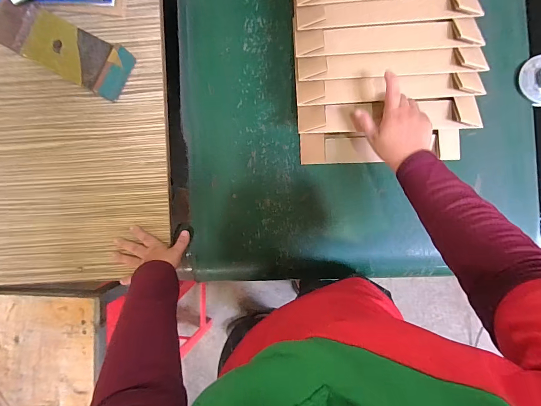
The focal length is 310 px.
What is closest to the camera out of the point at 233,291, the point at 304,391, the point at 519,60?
the point at 304,391

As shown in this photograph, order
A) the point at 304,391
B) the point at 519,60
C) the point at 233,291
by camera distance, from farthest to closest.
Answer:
1. the point at 233,291
2. the point at 519,60
3. the point at 304,391

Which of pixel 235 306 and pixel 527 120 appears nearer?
pixel 527 120

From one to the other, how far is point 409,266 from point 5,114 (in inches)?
34.97

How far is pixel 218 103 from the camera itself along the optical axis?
25.50 inches

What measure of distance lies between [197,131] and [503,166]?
23.98 inches

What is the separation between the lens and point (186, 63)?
65.3 cm

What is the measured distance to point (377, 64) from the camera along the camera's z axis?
1.704ft

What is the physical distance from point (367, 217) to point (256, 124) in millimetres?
298

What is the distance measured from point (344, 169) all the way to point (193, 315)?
3.405 ft

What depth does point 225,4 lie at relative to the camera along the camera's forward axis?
25.67 inches

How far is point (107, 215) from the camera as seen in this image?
0.611m

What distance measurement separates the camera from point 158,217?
60.5 centimetres

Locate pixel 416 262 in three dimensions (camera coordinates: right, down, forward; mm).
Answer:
(293, 119, 623)

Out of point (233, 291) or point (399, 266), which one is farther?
point (233, 291)

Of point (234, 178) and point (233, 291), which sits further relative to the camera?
point (233, 291)

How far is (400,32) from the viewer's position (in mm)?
522

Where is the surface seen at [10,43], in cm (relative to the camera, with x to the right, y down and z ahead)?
(-49.5, -30.3, 56.7)

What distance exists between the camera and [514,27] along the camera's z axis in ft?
1.882

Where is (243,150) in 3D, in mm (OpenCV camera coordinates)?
(-57, -111, 640)

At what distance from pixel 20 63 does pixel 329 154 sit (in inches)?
26.55

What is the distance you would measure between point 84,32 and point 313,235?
1.976ft

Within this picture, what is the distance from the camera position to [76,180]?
0.623m
